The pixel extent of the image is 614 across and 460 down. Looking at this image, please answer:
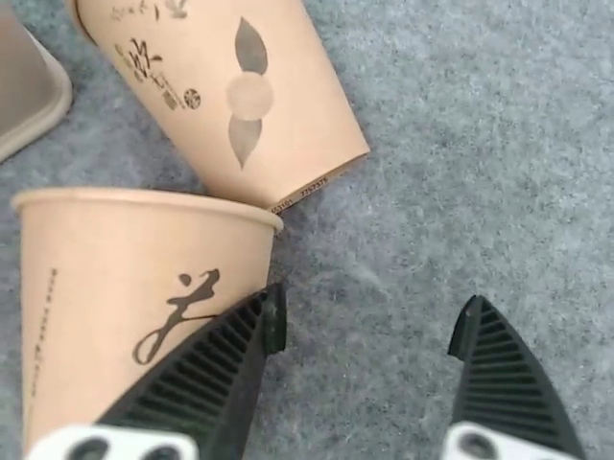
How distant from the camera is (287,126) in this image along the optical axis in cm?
12.3

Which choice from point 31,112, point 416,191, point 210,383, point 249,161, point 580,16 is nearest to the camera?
point 210,383

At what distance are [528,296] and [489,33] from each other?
12.9 centimetres

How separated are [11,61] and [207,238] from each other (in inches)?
3.67

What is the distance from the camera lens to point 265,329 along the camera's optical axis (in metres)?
0.115

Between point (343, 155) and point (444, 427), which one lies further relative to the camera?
point (444, 427)

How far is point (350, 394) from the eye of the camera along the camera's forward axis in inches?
6.38

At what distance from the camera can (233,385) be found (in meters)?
0.090

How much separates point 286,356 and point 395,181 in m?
0.085

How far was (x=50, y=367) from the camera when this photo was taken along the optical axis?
0.319 ft

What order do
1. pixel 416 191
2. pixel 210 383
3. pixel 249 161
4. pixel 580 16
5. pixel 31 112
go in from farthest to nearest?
pixel 580 16 → pixel 416 191 → pixel 31 112 → pixel 249 161 → pixel 210 383

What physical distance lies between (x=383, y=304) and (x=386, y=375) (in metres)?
0.027

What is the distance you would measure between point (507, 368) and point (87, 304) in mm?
94

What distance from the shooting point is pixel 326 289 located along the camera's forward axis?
16.9 centimetres

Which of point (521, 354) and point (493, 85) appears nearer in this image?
point (521, 354)

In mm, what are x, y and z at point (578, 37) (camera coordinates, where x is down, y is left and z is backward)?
(-100, -136, -224)

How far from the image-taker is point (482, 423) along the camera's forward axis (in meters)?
0.083

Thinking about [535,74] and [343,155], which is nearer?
[343,155]

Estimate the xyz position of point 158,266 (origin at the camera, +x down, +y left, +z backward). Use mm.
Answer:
(8, 36, -99)

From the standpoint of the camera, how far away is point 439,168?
0.191 metres

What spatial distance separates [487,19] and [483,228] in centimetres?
10.8

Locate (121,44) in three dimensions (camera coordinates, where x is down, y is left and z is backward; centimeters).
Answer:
(-5.5, 5.7, -12.7)

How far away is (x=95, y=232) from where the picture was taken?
3.76 inches
